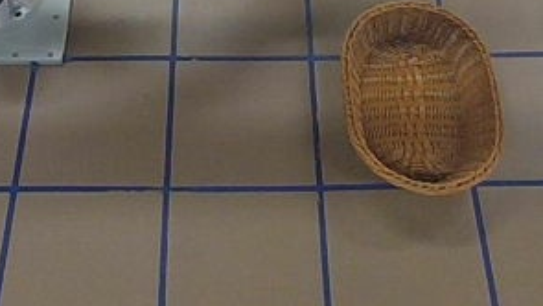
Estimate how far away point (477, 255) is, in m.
1.004
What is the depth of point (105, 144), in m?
1.099
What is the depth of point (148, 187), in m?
1.064
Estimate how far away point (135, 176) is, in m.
1.076
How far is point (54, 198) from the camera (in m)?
1.056
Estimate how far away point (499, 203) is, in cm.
104.4
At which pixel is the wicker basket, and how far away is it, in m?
(433, 126), 1.094 m
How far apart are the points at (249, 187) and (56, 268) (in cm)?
31.3
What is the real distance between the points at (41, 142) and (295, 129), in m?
0.414
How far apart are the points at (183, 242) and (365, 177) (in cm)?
30.0
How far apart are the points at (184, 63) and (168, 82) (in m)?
0.046
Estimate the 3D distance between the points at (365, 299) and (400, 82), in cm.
36.2
